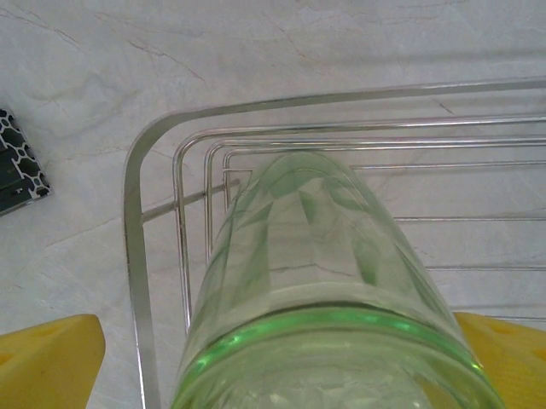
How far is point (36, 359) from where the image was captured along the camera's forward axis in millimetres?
68

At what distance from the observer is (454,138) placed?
20.0cm

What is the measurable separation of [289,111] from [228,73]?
4.3 cm

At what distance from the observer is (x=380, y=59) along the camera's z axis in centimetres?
19.4

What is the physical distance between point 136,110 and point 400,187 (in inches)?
6.76

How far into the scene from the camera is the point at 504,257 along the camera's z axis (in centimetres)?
21.3

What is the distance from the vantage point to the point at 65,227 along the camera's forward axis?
0.228m

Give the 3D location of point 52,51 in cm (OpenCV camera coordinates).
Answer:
(-13.4, -9.6, 20.5)

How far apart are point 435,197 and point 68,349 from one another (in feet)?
0.666

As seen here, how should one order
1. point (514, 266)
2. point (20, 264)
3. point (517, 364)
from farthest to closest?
point (20, 264) > point (514, 266) > point (517, 364)

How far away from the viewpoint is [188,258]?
0.743 feet

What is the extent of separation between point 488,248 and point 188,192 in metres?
0.196

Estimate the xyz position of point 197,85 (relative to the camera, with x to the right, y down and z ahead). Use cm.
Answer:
(-4.3, -7.3, 20.4)

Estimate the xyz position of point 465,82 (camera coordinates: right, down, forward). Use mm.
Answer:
(115, -72, 193)

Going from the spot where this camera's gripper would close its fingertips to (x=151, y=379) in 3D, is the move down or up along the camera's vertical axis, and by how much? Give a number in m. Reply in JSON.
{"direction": "down", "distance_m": 0.095}

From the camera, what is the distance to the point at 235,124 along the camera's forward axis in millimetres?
207

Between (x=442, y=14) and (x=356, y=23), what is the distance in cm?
4.8

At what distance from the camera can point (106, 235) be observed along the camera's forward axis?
0.745 ft

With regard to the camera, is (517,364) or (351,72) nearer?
(517,364)

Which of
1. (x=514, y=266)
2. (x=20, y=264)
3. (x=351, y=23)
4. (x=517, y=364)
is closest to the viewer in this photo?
(x=517, y=364)

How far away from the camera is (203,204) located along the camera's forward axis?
218 millimetres

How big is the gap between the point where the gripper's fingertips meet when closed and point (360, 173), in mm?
139

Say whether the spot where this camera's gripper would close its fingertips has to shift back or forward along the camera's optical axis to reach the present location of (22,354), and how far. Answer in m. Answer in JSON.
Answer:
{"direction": "back", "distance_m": 0.025}

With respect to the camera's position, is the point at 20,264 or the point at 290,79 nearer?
the point at 290,79

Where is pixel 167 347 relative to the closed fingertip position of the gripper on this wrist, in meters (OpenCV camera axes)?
(-0.074, 0.068, 0.149)

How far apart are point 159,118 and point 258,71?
0.223 feet

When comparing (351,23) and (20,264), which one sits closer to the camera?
(351,23)
